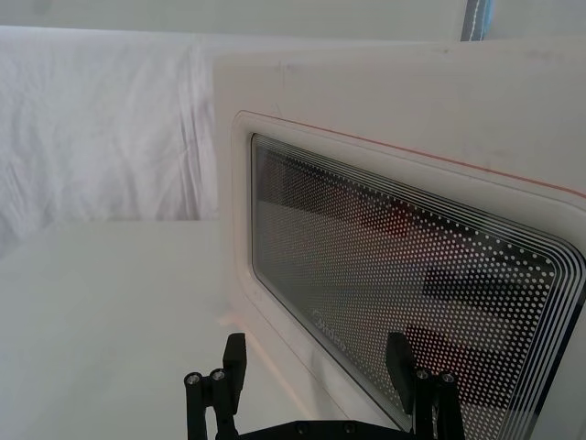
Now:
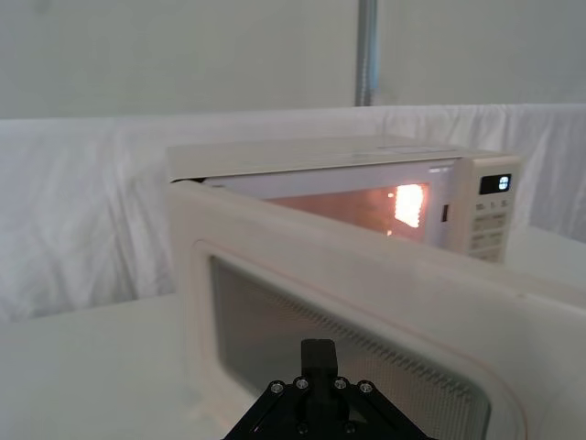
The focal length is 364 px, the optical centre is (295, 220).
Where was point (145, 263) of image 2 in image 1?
[210, 188]
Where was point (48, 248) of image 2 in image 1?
[125, 160]
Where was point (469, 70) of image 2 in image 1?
out of view
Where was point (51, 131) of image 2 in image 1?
[136, 43]
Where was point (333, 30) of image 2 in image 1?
out of view
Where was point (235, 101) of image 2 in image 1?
[323, 38]
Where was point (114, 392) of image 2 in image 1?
[155, 290]
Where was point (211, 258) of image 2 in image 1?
[252, 135]
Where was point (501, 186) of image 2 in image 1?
out of view
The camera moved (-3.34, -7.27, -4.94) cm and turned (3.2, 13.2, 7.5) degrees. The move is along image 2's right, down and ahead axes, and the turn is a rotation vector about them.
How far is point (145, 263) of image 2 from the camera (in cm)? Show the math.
Same point in image 1: (210, 188)
Lens distortion: small
Without the rotation = (210, 188) rotated by (-3.2, -13.2, -7.5) degrees = (113, 225)
Disparity in y = 225 − 263 = -38 px
Pixels from centre = 225 − 220 = 5 px
Depth = (focal length × move down − pixels from centre × move ahead) ÷ disparity = (364 × (-7.27) − 5 × (-4.94)) ÷ (-38) = (-2646.28 − (-24.7)) ÷ (-38) = -2621.58 ÷ (-38) = 69.0 cm
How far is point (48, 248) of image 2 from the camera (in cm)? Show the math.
Same point in image 1: (125, 160)
Lens distortion: small
Without the rotation = (125, 160) rotated by (-3.2, -13.2, -7.5) degrees = (4, 205)
Disparity in x = 4 − 48 = -44 px
Pixels from centre = 4 − 295 = -291 px
Depth = (focal length × move right − pixels from centre × move ahead) ÷ disparity = (364 × (-3.34) − (-291) × (-4.94)) ÷ (-44) = (-1215.76 − 1437.54) ÷ (-44) = -2653.3 ÷ (-44) = 60.3 cm
